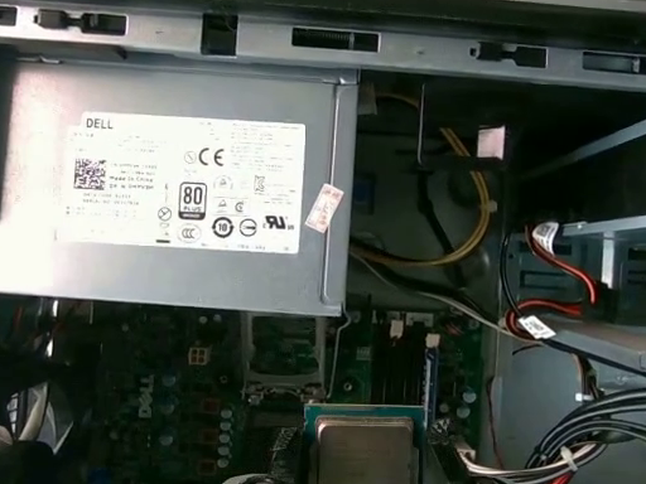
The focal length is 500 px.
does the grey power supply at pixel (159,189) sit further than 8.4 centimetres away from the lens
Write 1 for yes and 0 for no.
1
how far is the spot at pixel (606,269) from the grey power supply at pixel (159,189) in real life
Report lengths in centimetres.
approximately 27.7 centimetres
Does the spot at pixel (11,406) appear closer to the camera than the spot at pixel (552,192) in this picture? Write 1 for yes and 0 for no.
1
